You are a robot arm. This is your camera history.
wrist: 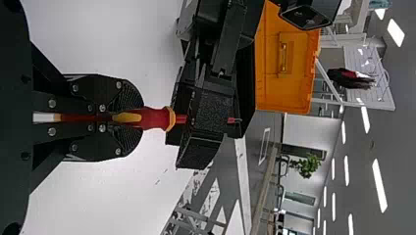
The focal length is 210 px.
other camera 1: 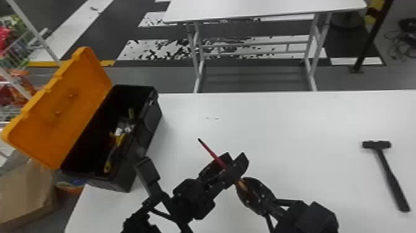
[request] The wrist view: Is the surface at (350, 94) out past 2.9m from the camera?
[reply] no
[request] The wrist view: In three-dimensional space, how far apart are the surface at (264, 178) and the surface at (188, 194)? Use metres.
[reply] 5.92m
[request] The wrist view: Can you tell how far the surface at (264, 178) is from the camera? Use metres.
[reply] 7.69m
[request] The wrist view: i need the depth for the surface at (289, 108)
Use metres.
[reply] 0.73m
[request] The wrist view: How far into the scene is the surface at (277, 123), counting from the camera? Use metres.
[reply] 9.12m
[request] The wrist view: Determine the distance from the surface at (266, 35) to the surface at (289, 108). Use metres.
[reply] 0.25m
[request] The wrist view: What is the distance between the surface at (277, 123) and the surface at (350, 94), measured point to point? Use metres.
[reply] 8.24m
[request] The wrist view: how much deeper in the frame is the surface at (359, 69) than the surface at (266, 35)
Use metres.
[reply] 0.66m
